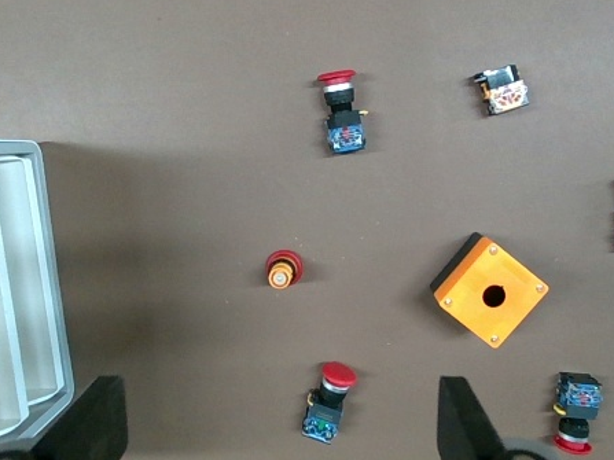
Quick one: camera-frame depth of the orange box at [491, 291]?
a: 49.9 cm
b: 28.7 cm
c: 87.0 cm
a
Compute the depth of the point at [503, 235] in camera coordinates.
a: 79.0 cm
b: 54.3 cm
b
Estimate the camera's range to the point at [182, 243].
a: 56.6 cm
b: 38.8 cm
a
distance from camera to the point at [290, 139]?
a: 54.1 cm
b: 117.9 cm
a
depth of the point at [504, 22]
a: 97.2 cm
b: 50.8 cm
b
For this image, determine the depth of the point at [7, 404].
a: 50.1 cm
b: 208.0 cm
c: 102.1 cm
a
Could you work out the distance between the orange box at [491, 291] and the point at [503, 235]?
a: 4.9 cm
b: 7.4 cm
b
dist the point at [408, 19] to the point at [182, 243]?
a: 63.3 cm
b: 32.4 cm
b
